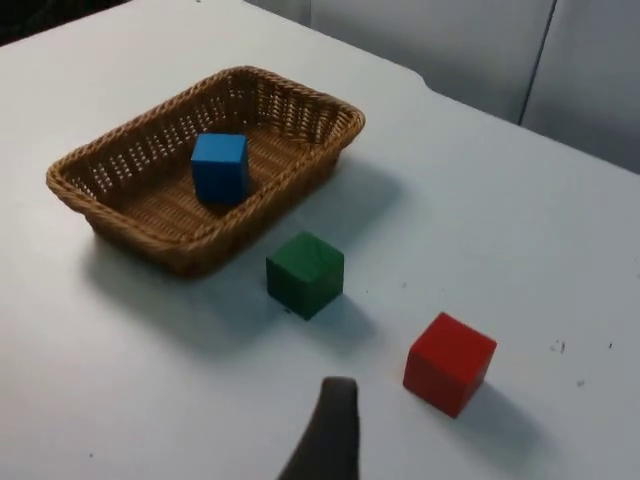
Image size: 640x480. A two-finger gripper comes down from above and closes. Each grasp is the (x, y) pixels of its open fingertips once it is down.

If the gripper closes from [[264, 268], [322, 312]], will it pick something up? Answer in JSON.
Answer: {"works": true}

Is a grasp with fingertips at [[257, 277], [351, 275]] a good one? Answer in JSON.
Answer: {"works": true}

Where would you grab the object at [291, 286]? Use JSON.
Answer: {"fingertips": [[259, 269], [351, 286]]}

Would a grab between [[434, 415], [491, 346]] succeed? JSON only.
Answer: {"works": true}

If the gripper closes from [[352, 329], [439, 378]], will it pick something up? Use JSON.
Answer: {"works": false, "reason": "finger_hits_object"}

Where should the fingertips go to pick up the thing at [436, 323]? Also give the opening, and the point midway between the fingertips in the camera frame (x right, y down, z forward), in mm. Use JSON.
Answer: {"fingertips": [[408, 345], [489, 394]], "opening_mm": 73, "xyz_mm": [102, 88, 484]}

